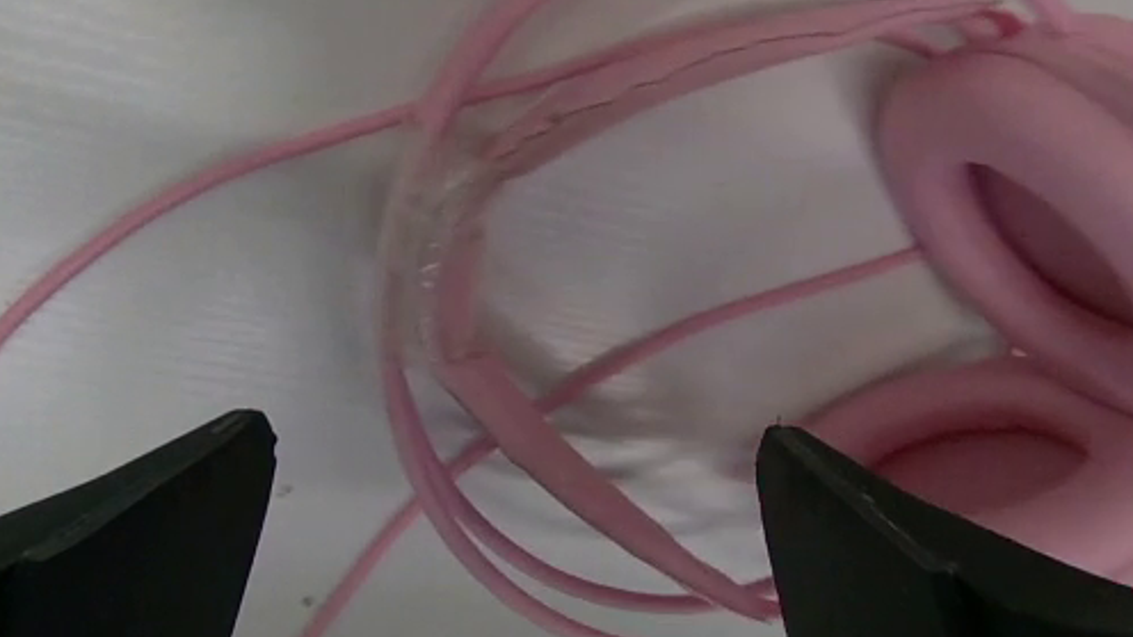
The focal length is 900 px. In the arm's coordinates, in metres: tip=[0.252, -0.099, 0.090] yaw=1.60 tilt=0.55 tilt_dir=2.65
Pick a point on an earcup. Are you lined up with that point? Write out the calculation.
Earcup: pixel (1077, 478)
Where the gripper would land: (429, 281)
Error right in the picture ≈ 0.142 m
Error up in the picture ≈ -0.041 m
Picture right, in the arm's axes = (cos(yaw), sin(yaw)) = (cos(1.60), sin(1.60)) = (-0.029, 1.000)
Picture up, in the arm's axes = (-sin(yaw), cos(yaw)) = (-1.000, -0.029)
Move = error right · picture right + error up · picture up = 0.142 · (-0.029, 1.000) + (-0.041) · (-1.000, -0.029) = (0.037, 0.143) m
New position = tip + move = (0.252, -0.099) + (0.037, 0.143) = (0.289, 0.044) m
Length of the move = √(0.037² + 0.143²) = 0.148 m
Lined up (within 0.02 m)? 0.148 ≥ 0.02, so no
